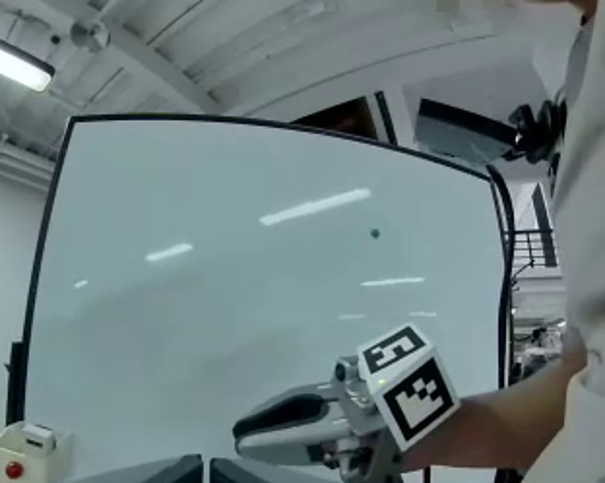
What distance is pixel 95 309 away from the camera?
458 mm

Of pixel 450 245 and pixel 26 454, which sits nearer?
pixel 26 454

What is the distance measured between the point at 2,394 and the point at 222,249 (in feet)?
8.615

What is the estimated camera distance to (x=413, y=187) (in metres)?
0.802

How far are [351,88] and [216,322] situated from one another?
66.66 inches

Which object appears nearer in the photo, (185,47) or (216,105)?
(185,47)

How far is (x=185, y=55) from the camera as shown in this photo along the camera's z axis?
1714 millimetres

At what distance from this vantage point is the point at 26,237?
6.292ft

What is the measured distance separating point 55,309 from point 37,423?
0.246 meters

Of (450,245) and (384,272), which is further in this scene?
(450,245)

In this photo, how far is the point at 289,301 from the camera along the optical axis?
587 mm

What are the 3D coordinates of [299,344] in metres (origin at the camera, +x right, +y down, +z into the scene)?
(0.001, 0.199, 0.563)

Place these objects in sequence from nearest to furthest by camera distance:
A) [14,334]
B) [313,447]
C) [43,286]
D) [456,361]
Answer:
[313,447], [43,286], [456,361], [14,334]

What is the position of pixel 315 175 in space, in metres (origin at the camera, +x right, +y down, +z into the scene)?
(0.031, -0.153, 0.717)

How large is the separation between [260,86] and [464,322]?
1795 mm

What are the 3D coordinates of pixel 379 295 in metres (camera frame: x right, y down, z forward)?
(0.169, 0.113, 0.657)

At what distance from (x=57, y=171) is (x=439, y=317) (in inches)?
37.46

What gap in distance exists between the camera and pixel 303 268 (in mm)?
622

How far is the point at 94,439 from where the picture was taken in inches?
14.42

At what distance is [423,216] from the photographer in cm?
77.7

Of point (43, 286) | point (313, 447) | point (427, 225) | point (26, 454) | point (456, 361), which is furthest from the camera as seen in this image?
point (427, 225)

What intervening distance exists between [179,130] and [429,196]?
641mm

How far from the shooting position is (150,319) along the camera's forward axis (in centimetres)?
48.7
